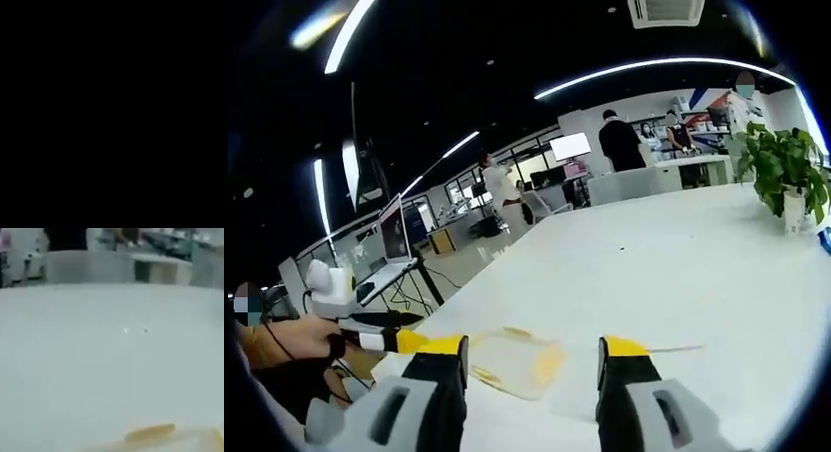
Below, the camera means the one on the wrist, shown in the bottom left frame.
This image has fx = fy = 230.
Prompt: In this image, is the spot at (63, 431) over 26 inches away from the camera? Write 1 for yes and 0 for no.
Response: 0

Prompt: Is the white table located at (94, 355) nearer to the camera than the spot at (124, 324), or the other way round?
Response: It looks like the white table located at (94, 355) is nearer.

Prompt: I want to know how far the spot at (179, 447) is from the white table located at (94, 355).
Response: My estimate is 25.7 centimeters.

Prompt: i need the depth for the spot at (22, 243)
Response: Looks like 359.6 centimeters.

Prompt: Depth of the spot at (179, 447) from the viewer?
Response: The spot at (179, 447) sits about 26.1 centimeters away.

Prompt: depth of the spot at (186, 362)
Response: Its depth is about 46.1 centimeters.

